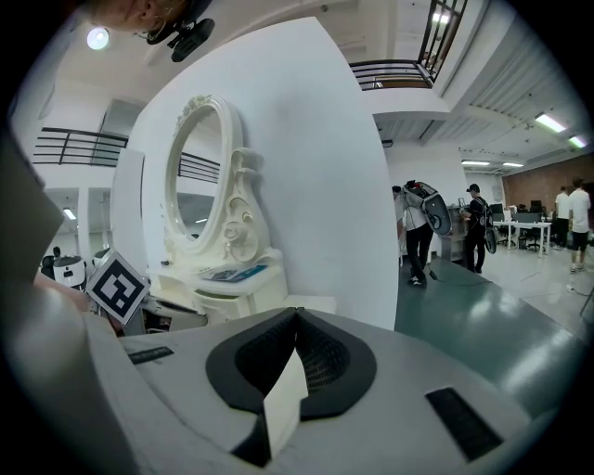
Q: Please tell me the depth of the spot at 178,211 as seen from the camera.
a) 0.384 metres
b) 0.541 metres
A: b)
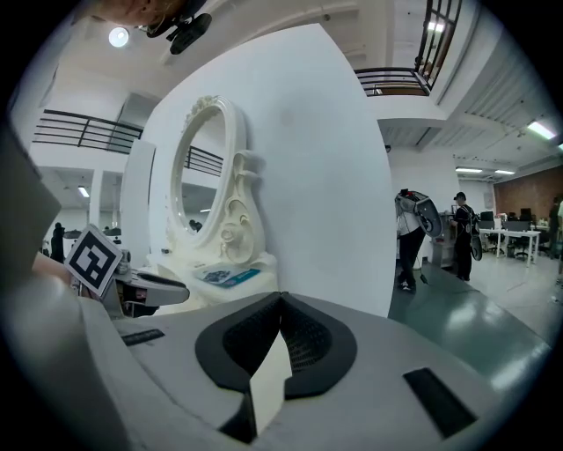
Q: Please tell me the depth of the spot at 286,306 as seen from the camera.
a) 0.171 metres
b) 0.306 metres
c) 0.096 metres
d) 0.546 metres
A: c)
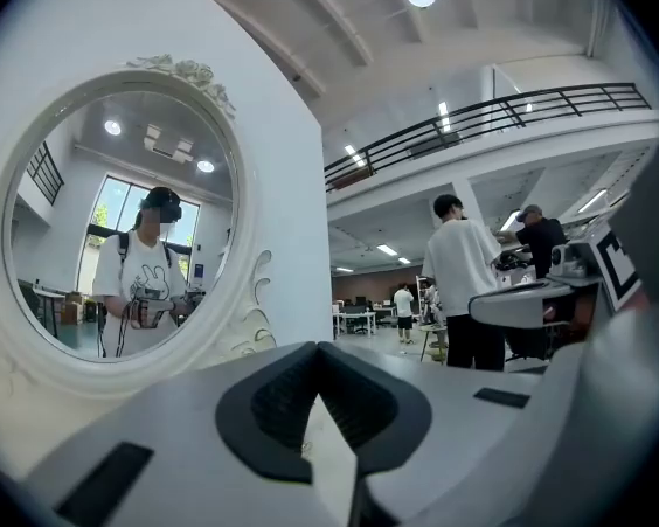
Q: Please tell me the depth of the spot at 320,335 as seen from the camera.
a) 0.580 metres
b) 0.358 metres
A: a)
